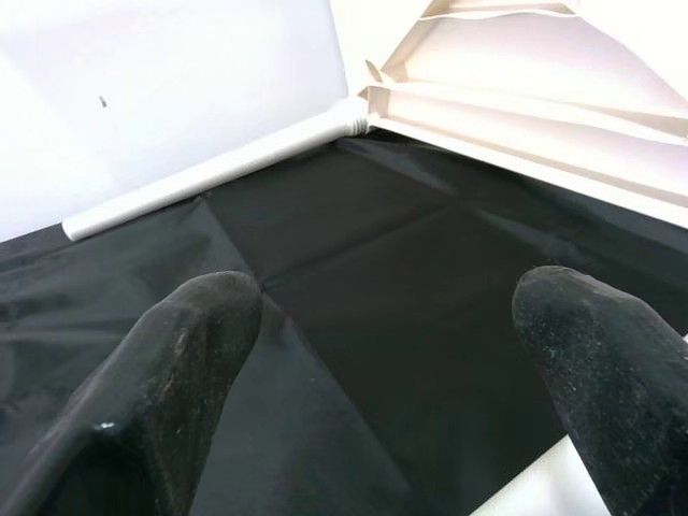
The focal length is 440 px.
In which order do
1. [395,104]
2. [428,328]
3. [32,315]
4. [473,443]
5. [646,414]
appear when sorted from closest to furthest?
1. [646,414]
2. [473,443]
3. [428,328]
4. [32,315]
5. [395,104]

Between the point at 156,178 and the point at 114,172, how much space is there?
0.171 ft

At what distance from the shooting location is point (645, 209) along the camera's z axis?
12.14 inches

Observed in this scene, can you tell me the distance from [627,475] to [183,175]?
1.818 feet

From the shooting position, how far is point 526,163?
0.39m

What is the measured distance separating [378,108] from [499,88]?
20.3 cm

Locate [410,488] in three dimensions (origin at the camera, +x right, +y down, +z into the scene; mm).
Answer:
(27, 103, 192)

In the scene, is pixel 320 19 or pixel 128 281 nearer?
pixel 128 281

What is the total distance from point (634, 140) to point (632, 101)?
26mm

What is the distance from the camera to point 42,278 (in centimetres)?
45.5

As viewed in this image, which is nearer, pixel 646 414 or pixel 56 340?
pixel 646 414

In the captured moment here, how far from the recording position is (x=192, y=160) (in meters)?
0.61

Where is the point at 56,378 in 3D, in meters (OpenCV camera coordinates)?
(-0.206, 0.086, 0.303)

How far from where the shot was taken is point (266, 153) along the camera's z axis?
0.57 meters

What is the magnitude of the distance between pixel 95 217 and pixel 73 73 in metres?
0.17

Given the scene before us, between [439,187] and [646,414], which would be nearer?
[646,414]

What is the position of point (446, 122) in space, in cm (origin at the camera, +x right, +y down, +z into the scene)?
(10.9, -15.1, 48.5)

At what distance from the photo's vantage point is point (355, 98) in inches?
23.93

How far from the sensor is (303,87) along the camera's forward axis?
651 mm

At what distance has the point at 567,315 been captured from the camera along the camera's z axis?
79 mm

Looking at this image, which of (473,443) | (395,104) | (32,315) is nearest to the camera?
(473,443)

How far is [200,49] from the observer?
1.869 ft

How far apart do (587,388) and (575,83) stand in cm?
32.3
